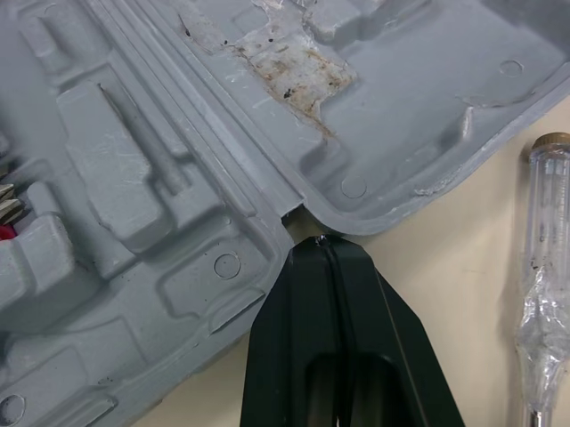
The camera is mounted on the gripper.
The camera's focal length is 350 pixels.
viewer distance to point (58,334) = 10 centimeters
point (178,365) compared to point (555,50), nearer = point (178,365)
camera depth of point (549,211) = 11 centimeters
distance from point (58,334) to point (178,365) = 4 centimeters
